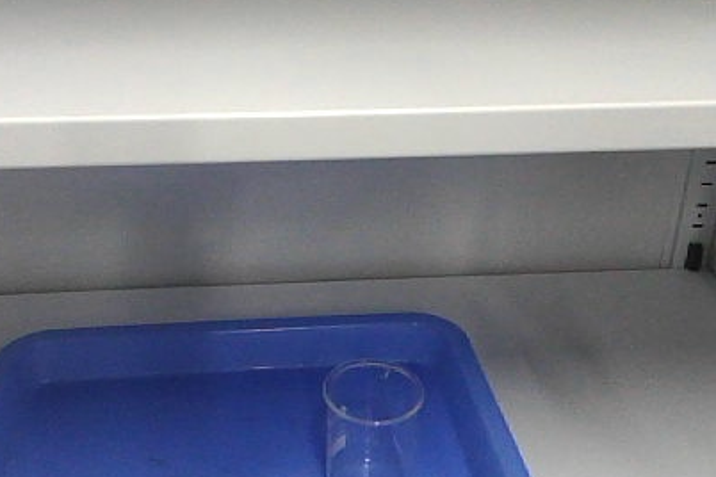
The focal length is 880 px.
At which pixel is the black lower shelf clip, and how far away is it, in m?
(695, 250), 0.780 m
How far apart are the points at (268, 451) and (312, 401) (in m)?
0.057
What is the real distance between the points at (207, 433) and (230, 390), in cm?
4.4
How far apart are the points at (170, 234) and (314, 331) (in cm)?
17.6
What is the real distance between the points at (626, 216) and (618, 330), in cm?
12.0
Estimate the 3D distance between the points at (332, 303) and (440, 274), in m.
0.109
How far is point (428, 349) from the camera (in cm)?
64.2
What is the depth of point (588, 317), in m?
0.712
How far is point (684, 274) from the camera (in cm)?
77.5
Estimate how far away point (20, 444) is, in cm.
56.3
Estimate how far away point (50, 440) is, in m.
0.573
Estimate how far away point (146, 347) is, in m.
0.627
